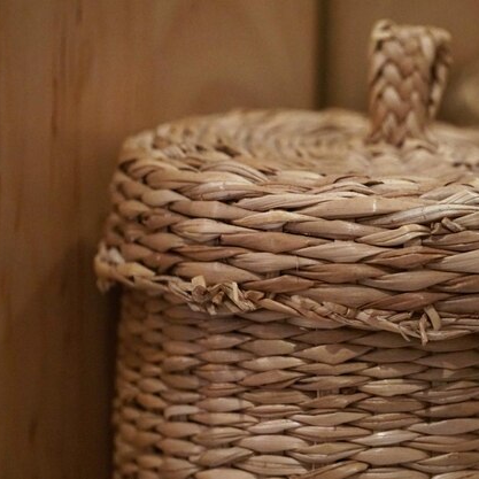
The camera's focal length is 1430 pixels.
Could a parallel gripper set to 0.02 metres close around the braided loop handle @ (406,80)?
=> No.
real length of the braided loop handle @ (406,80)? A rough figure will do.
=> Roughly 0.05 metres.
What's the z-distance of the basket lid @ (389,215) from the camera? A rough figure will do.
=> Roughly 0.52 metres.
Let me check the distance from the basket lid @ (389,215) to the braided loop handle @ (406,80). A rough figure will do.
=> Roughly 0.11 metres.
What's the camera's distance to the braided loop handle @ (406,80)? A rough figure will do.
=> Roughly 0.61 metres.
